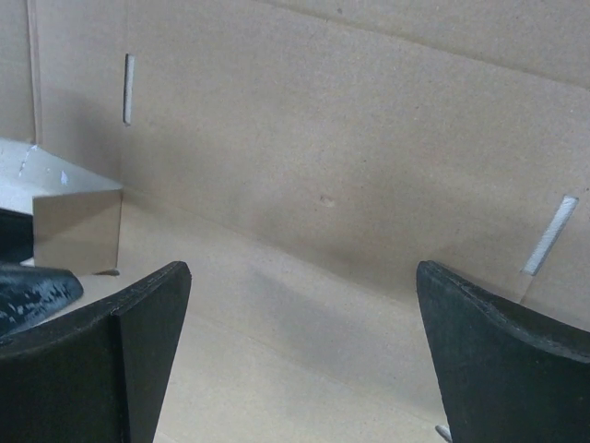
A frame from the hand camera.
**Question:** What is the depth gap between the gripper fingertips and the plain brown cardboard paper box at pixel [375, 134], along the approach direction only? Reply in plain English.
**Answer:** Depth-wise, along the approach, the plain brown cardboard paper box at pixel [375, 134] lies in front of the fingers by 0.033 m.

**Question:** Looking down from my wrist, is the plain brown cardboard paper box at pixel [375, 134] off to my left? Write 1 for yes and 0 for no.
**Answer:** 0

